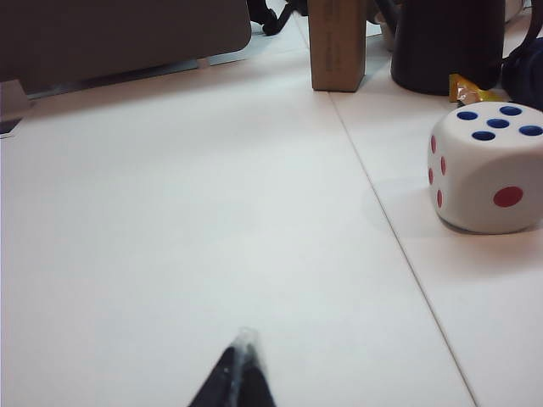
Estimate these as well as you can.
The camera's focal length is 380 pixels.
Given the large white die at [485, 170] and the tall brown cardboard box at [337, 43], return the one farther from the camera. The tall brown cardboard box
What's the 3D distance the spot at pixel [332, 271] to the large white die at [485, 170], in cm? Around 14 centimetres
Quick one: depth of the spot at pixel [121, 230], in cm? Around 41 centimetres
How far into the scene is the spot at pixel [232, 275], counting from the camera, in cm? Around 33 centimetres
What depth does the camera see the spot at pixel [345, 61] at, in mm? Around 556 millimetres
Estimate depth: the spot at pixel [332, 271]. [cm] Around 32 centimetres
